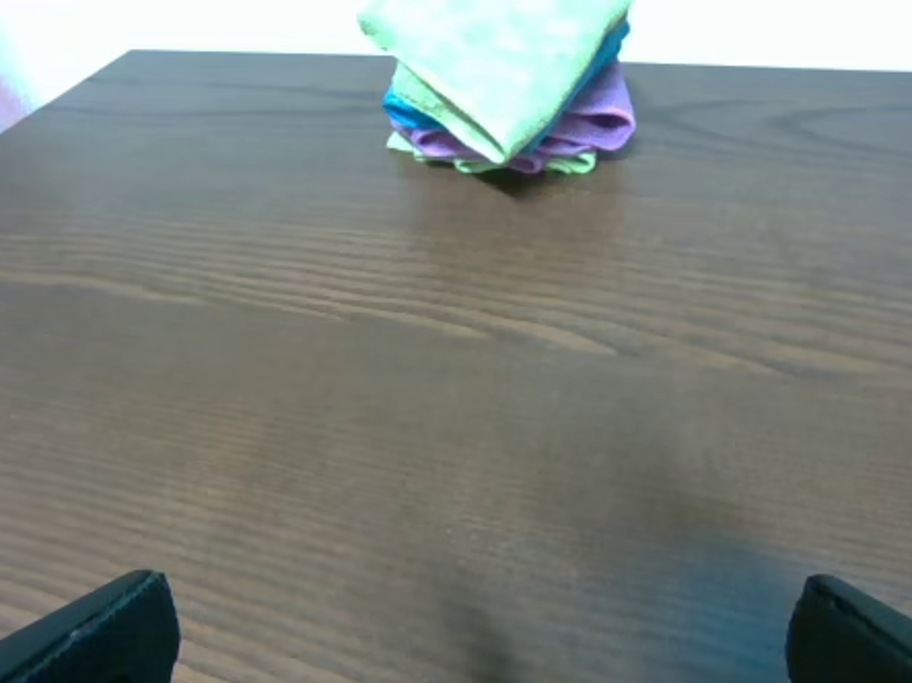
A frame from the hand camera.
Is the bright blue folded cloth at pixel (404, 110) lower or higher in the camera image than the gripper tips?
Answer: higher
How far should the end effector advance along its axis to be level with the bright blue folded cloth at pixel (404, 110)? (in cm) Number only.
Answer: 38.2
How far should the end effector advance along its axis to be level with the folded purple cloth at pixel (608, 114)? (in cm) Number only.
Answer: 38.0
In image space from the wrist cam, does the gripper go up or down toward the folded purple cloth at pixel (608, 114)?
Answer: up
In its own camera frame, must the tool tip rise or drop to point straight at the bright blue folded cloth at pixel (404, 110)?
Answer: up
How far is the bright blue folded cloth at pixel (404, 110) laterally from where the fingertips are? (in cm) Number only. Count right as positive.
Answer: -4.6
